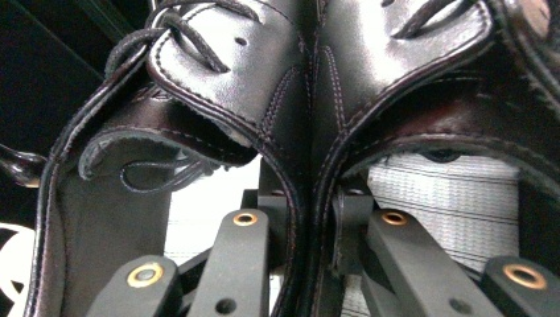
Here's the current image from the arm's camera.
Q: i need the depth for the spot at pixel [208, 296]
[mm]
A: 49 millimeters
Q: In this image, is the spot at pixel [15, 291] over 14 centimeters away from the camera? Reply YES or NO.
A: YES
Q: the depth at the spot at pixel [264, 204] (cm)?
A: 7.7 centimeters
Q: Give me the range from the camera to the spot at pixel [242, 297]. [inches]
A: 1.9 inches
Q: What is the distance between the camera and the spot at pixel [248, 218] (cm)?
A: 7.4 centimeters
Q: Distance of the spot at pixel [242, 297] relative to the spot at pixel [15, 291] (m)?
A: 0.386 meters
